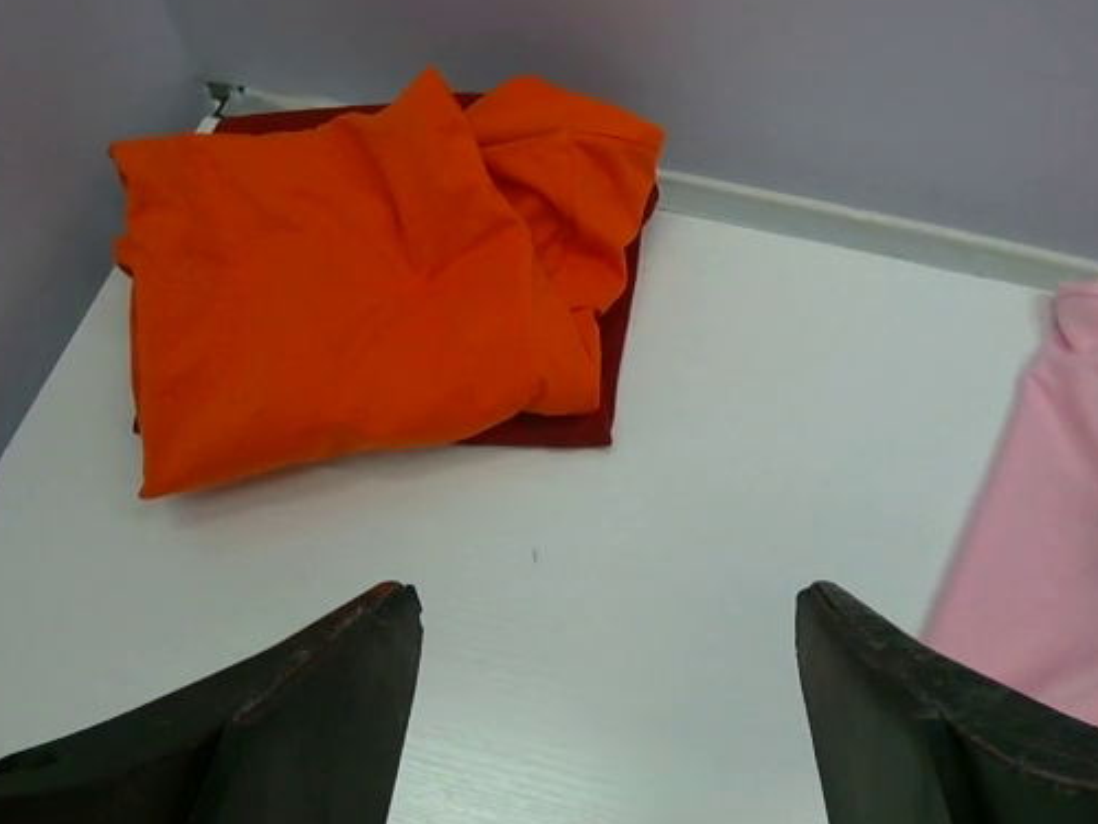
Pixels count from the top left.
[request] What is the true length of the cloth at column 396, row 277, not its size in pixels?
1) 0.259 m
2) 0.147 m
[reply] 1
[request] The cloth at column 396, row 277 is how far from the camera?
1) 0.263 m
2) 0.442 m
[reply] 2
